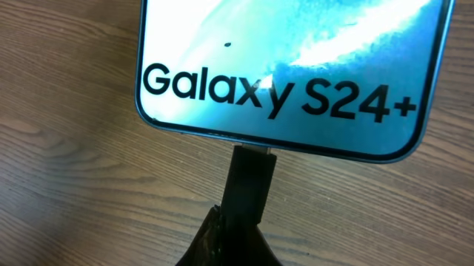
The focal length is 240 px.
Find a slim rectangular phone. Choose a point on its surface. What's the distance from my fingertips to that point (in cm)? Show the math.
Where the fingertips would meet: pixel (234, 219), depth ≈ 9.5 cm
Slim rectangular phone: pixel (297, 74), depth ≈ 6.1 cm
Ahead = object depth - fingertip depth = 6.1 - 9.5 = -3.4 cm
Right of the fingertips ≈ 1.6 cm
Down from the fingertips ≈ -4.9 cm
Distance = sqrt(ahead^2 + right^2 + down^2) = sqrt((-3.4)^2 + 1.6^2 + (-4.9)^2) = 6.2 cm
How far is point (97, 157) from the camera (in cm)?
30.1
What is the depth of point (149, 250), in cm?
27.5
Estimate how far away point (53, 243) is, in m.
0.305
